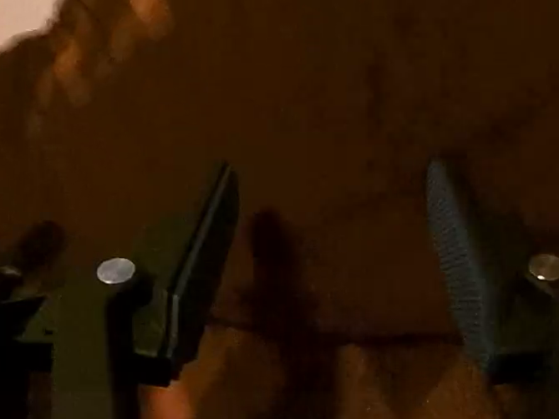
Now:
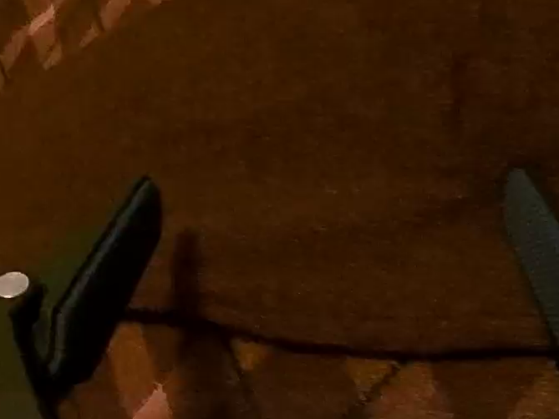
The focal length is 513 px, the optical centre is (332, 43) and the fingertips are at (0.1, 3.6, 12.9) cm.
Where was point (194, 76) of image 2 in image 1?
[178, 98]
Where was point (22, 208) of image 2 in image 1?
[62, 230]
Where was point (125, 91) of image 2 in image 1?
[131, 117]
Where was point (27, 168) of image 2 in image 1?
[65, 194]
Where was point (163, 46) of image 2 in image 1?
[155, 73]
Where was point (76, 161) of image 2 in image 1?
[99, 184]
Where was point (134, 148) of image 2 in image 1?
[140, 167]
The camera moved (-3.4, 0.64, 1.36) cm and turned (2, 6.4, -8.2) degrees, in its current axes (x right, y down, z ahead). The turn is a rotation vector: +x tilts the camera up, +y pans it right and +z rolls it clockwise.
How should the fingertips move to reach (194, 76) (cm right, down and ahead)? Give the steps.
In image 1: (178, 98)
Lens distortion: small
With the camera's turn undone = (178, 98) rotated by (-2, -6.4, 8.2) degrees = (105, 91)
Shift in x = 105 - 194 = -89 px
Pixels from centre = 105 - 332 = -227 px
Depth = (focal length × move right - pixels from centre × move ahead) / shift = (513 × (-3.4) - (-227) × 1.36) / (-89) = (-1744.2 - (-308.72)) / (-89) = -1435.48 / (-89) = 16.1 cm
Right of the camera ≈ -4.5 cm
Down from the camera ≈ 1.1 cm
From the fingertips = (right, down, depth) - fingertips = (-4.5, 1.1, 16.1) - (0.1, 3.6, 12.9) = (-4.6, -2.5, 3.2) cm
Is that point where the fingertips would close? no
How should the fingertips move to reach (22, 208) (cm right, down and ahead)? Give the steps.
In image 1: (62, 230)
Lens distortion: noticeable, but triangulation still works here
With the camera's turn undone = (62, 230) rotated by (-2, -6.4, 8.2) degrees = (-48, 217)
Shift in x = -48 - 22 = -70 px
Pixels from centre = -48 - 332 = -380 px
Depth = (focal length × move right - pixels from centre × move ahead) / shift = (513 × (-3.4) - (-380) × 1.36) / (-70) = (-1744.2 - (-516.8)) / (-70) = -1227.4 / (-70) = 17.5 cm
Right of the camera ≈ -12.8 cm
Down from the camera ≈ 6.8 cm
From the fingertips = (right, down, depth) - fingertips = (-12.8, 6.8, 17.5) - (0.1, 3.6, 12.9) = (-12.9, 3.2, 4.6) cm
Is that point where the fingertips would close? no
